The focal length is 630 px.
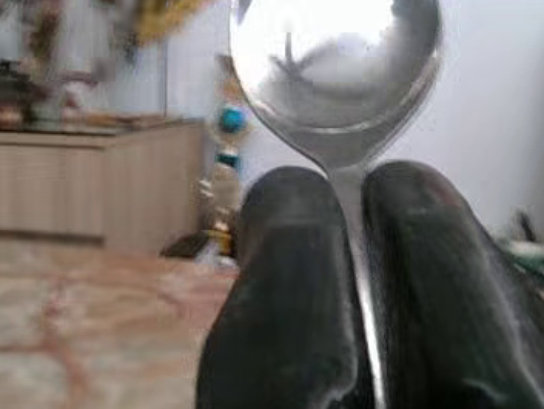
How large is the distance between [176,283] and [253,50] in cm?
69.4

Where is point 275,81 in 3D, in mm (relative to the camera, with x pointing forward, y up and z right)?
(118, 23, 1)

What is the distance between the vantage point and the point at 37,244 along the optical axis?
3.682ft

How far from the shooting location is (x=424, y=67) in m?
0.115

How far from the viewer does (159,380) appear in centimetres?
50.0

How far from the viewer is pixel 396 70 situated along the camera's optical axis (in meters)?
0.114

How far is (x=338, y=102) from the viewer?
0.114m

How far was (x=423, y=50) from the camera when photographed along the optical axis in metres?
0.115

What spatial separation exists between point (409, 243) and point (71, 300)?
664 millimetres

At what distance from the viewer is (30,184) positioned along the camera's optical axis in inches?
43.69

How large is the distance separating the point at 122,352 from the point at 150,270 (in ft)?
0.973

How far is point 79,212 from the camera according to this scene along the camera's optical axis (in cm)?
110.2

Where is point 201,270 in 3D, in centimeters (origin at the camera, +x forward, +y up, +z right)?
(85.8, -9.2, -9.8)

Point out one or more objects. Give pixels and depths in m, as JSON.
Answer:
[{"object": "bowl", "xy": [336, 33], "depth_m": 0.116}]
